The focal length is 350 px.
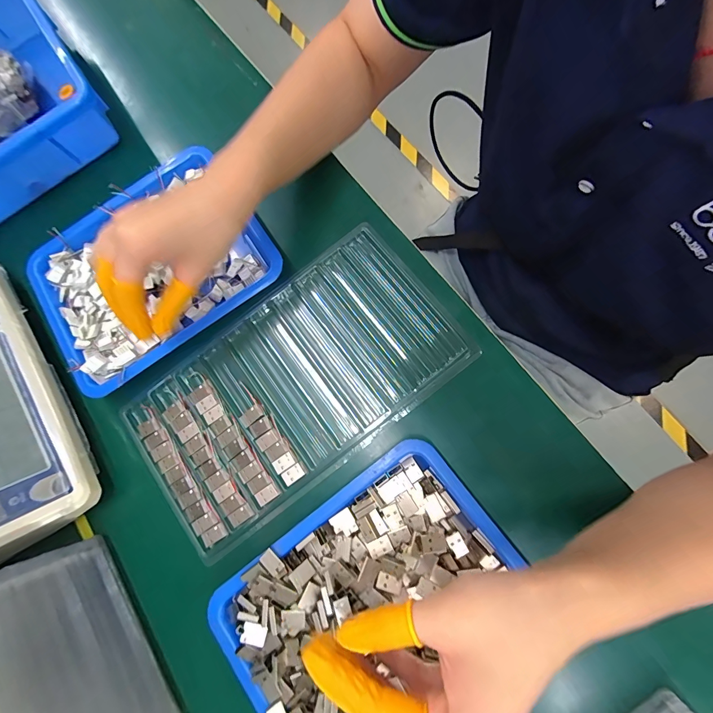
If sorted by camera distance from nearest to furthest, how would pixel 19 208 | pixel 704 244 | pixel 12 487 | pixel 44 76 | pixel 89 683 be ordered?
pixel 704 244
pixel 89 683
pixel 12 487
pixel 19 208
pixel 44 76

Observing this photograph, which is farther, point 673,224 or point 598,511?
point 598,511

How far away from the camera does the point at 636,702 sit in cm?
25.2

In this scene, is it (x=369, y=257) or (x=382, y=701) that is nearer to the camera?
(x=382, y=701)

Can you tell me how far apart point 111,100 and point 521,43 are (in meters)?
0.557

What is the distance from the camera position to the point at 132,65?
42.2 centimetres

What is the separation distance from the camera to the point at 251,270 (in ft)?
1.114

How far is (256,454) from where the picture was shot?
30.7 centimetres

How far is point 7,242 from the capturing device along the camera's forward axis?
0.409 metres

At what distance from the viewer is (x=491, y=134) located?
0.310m

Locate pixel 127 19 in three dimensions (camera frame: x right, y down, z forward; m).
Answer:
(-0.285, -0.419, 0.441)

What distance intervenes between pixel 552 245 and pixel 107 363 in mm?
415

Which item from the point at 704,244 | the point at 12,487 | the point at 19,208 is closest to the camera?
the point at 704,244

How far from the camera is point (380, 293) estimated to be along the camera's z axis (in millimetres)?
335

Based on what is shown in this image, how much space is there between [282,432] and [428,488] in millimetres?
130

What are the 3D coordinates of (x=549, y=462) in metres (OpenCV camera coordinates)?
(0.159, 0.088, 0.292)

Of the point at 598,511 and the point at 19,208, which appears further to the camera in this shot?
the point at 19,208

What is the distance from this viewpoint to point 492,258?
426 millimetres

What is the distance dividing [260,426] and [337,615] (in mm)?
155

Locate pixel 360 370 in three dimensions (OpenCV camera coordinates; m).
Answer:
(0.003, 0.013, 0.321)

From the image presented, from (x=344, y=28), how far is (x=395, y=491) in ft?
1.293

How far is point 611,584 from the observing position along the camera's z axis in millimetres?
178

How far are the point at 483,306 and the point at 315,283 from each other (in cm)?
26.6
